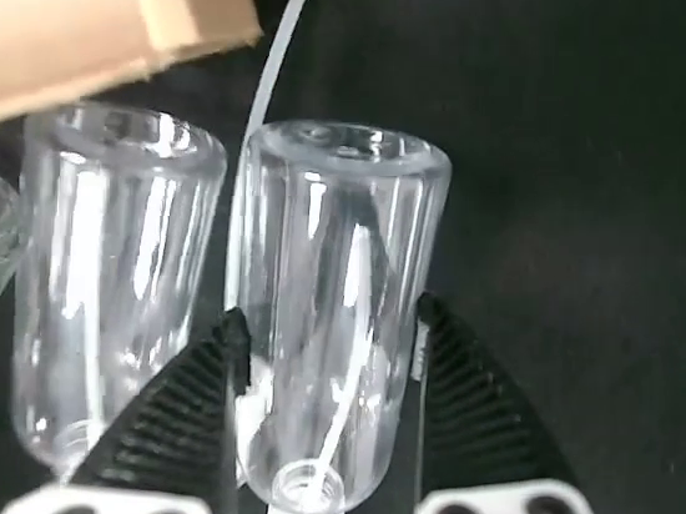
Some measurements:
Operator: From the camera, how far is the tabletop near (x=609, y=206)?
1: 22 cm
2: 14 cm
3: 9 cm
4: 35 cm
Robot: 2
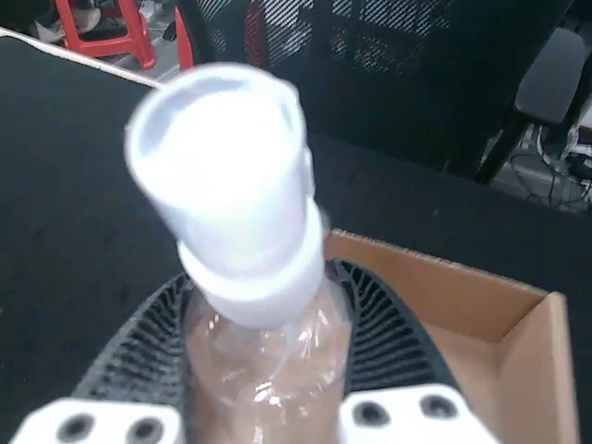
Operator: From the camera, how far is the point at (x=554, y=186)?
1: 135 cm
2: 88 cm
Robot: 1
